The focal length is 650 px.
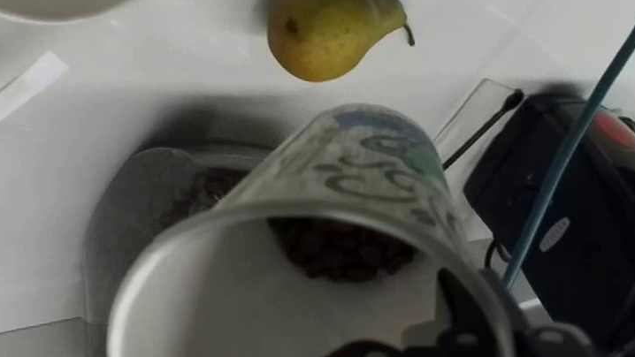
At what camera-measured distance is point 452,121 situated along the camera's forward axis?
599mm

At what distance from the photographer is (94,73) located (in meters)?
0.398

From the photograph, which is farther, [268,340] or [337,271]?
[337,271]

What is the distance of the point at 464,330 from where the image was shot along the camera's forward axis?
0.415 feet

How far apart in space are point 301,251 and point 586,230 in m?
0.423

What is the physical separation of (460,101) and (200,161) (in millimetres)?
267

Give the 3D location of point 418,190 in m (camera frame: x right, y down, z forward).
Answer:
(0.024, 0.003, 0.155)

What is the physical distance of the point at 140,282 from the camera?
5.77 inches

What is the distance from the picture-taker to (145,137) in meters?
0.453

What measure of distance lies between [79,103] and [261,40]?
12.0cm

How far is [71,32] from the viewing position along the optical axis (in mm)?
367

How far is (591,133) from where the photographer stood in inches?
22.86

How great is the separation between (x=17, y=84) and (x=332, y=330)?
22.9 cm

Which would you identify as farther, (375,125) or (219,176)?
(219,176)

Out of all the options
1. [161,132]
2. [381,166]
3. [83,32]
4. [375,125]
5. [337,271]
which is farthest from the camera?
[161,132]

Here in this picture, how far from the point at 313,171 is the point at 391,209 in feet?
0.083

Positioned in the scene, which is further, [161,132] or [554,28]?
[554,28]

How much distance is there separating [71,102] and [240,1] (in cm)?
11.9

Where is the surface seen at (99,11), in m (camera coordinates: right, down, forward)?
(-0.078, -0.060, 0.245)

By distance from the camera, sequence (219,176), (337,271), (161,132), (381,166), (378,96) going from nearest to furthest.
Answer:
(381,166)
(337,271)
(219,176)
(161,132)
(378,96)

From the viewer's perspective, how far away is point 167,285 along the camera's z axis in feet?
0.543

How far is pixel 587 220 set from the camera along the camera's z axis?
56.1cm

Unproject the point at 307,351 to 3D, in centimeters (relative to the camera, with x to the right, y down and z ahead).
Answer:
(-0.3, 5.4, 19.9)
